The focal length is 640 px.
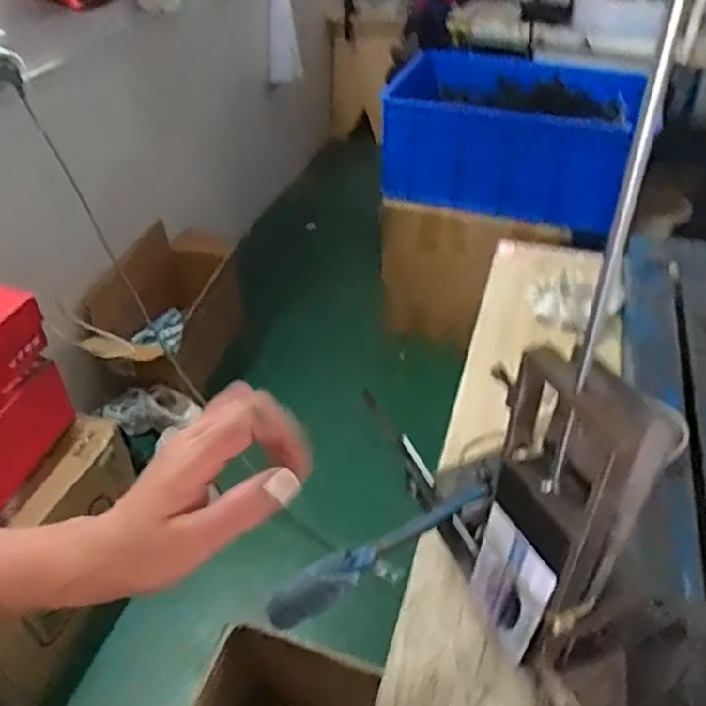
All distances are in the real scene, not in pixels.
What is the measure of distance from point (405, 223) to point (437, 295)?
0.20m

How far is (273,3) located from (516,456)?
179.4cm

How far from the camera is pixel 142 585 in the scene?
0.32 metres

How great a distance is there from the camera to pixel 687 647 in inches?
16.03

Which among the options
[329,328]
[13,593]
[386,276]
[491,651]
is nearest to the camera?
[13,593]

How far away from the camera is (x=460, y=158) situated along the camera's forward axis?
4.678 feet

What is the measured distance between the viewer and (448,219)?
1462 millimetres

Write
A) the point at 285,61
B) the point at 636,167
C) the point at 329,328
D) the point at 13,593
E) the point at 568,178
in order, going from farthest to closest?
the point at 329,328 > the point at 285,61 > the point at 568,178 > the point at 13,593 > the point at 636,167

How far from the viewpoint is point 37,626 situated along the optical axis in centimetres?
103.4

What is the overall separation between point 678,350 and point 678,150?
2.04 meters

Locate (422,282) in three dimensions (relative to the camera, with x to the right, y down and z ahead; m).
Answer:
(0.165, -0.170, 1.543)

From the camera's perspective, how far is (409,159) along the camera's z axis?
4.755 ft

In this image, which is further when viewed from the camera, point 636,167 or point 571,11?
point 571,11

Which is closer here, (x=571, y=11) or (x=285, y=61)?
(x=571, y=11)

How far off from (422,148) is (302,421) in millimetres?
755

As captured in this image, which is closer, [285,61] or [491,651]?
[491,651]

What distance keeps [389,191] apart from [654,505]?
114.5cm

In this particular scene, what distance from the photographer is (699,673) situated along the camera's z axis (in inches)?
15.50

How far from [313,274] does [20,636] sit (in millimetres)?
1490

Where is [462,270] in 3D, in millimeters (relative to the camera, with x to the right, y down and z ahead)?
(259, -194, 1521)

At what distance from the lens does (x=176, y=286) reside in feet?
5.41

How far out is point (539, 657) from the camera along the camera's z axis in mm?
365

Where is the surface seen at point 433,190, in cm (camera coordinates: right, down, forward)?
(18.5, -37.6, 148.4)
